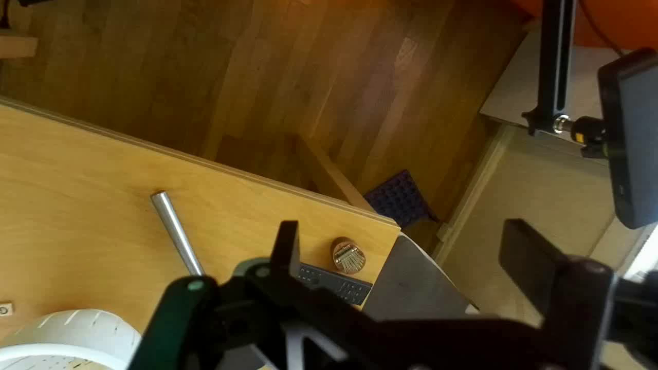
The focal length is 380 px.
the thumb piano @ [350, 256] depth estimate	0.60 meters
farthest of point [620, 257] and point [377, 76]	point [377, 76]
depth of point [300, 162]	1.39 meters
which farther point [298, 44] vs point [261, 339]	point [298, 44]
